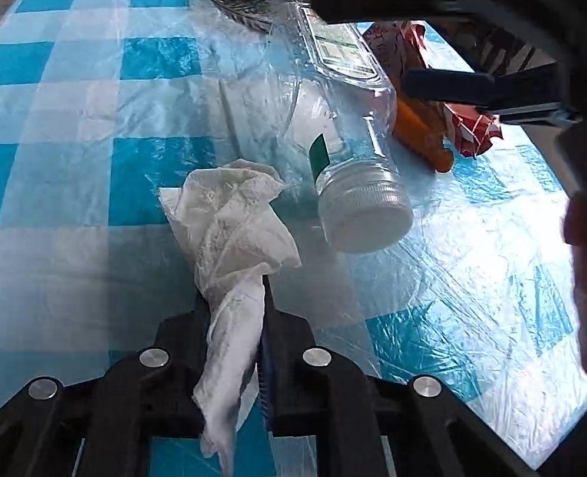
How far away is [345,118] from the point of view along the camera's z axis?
0.153m

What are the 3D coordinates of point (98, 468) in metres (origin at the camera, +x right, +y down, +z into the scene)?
(-0.029, 0.039, 0.044)

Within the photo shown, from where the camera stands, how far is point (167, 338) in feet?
0.277

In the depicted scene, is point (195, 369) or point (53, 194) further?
point (53, 194)

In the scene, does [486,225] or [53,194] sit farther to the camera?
[486,225]

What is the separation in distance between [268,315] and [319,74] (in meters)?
0.113

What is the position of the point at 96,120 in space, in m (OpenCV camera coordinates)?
(-0.108, -0.064, 0.171)

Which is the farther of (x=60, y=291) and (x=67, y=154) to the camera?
(x=67, y=154)

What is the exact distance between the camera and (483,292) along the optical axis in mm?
186

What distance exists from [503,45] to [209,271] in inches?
50.39

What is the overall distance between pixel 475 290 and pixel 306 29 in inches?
6.70

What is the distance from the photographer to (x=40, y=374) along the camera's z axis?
10.3 centimetres

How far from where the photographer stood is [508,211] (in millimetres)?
232

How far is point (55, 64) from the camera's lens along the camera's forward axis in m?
0.184

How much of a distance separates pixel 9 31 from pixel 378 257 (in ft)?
1.032

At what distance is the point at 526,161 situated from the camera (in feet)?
0.913

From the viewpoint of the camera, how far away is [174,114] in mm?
190
